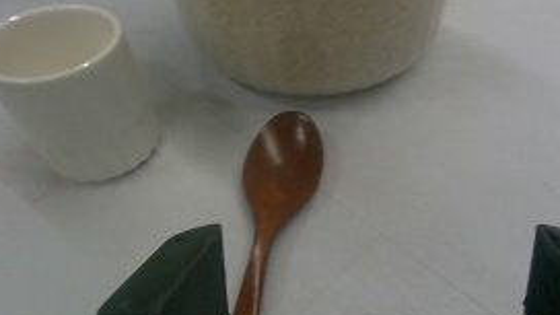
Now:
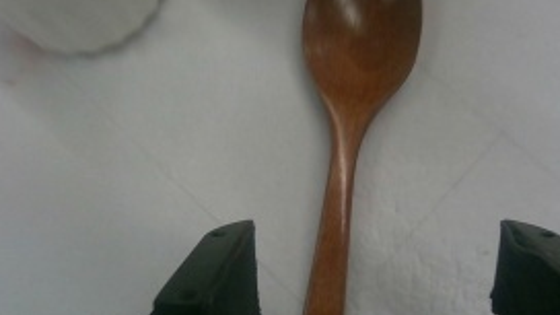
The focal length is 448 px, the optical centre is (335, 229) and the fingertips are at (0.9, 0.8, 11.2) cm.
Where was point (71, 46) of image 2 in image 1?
[84, 176]
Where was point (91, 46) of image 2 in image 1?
[98, 177]
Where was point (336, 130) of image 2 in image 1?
[258, 226]
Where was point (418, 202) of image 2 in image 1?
[319, 280]
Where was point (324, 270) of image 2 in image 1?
out of view
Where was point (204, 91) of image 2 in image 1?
[172, 207]
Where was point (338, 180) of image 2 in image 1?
[255, 256]
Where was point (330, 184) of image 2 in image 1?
[250, 260]
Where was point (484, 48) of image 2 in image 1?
[369, 183]
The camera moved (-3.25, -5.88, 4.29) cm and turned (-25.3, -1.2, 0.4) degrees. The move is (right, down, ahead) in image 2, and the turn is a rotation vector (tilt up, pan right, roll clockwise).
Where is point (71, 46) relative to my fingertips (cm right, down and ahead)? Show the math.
Same point in image 1: (84, 176)
Lens distortion: small
With the camera's turn undone = (84, 176) rotated by (25.3, 1.2, -0.4) degrees = (54, -47)
Shift in y = -47 - 46 = -93 px
Pixels from centre = -47 - 229 = -276 px
Depth = (focal length * move down - pixels from centre * move ahead) / shift = (448 * (-5.88) - (-276) * 4.29) / (-93) = (-2634.24 - (-1184.04)) / (-93) = -1450.2 / (-93) = 15.6 cm
Right of the camera = (x - centre x) * depth / focal length = (71 - 335) * 15.6 / 448 = -9.2 cm
Down from the camera = (y - centre y) * depth / focal length = (46 - 229) * 15.6 / 448 = -6.4 cm
Offset = (right, down, depth) - fingertips = (-9.2, -6.4, 15.6) - (0.9, 0.8, 11.2) = (-10.1, -7.2, 4.4) cm
Between the fingers? no
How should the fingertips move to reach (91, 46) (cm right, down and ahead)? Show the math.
Same point in image 1: (98, 177)
Lens distortion: small
With the camera's turn undone = (98, 177) rotated by (25.3, 1.2, -0.4) degrees = (70, -46)
Shift in y = -46 - 46 = -92 px
Pixels from centre = -46 - 229 = -275 px
Depth = (focal length * move down - pixels from centre * move ahead) / shift = (448 * (-5.88) - (-275) * 4.29) / (-92) = (-2634.24 - (-1179.75)) / (-92) = -1454.49 / (-92) = 15.8 cm
Right of the camera = (x - centre x) * depth / focal length = (91 - 335) * 15.8 / 448 = -8.6 cm
Down from the camera = (y - centre y) * depth / focal length = (46 - 229) * 15.8 / 448 = -6.5 cm
Offset = (right, down, depth) - fingertips = (-8.6, -6.5, 15.8) - (0.9, 0.8, 11.2) = (-9.5, -7.3, 4.6) cm
Between the fingers? no
